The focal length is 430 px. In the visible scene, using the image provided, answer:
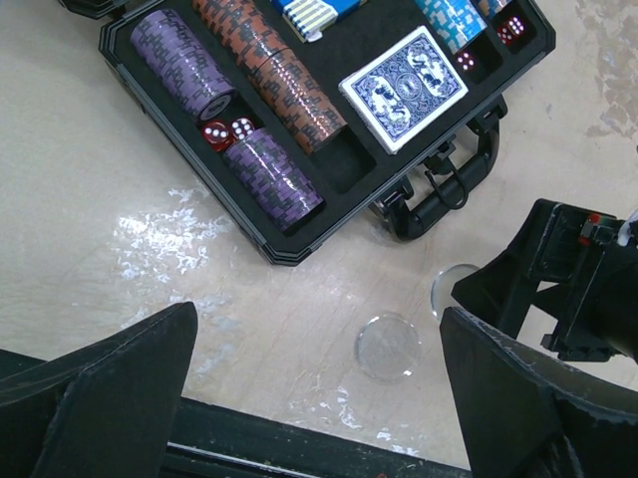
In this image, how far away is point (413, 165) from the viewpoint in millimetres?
339

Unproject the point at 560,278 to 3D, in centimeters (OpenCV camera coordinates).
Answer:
(15.7, 2.6, 27.0)

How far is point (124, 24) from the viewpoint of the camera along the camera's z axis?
0.296 metres

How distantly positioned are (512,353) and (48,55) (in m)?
0.384

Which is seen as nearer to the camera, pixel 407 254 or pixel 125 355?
pixel 125 355

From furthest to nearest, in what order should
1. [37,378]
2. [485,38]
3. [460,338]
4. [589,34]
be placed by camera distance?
[589,34] > [485,38] > [460,338] > [37,378]

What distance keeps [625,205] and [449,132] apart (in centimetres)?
25.8

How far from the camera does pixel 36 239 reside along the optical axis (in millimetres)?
323

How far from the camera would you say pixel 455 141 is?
410 mm

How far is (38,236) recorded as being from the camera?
32.4 cm

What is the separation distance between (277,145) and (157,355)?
8.36 inches

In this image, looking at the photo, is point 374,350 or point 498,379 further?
point 374,350

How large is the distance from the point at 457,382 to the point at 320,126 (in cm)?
22.2

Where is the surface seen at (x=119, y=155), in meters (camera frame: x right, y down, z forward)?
(-0.155, -0.065, 0.341)

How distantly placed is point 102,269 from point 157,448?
0.249 m

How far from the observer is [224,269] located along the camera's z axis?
13.87 inches

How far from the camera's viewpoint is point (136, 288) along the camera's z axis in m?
0.336

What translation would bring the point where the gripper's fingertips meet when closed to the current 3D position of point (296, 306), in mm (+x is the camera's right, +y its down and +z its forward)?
(-18, 32, 215)

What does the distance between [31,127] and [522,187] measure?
17.02 inches

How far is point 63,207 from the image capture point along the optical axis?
0.329 meters

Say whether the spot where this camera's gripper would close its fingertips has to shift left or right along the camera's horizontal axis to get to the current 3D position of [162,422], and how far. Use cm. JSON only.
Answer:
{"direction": "left", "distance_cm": 4.3}

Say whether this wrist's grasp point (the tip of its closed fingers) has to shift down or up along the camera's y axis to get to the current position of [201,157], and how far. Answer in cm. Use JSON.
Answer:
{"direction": "up", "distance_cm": 8.2}

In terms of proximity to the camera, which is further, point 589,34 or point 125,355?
point 589,34

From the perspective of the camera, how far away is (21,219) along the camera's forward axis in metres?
0.322

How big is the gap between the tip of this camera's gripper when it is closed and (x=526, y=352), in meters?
0.071

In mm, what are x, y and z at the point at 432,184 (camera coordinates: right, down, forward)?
(98, -47, 369)

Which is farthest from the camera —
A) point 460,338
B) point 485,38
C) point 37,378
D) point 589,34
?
point 589,34
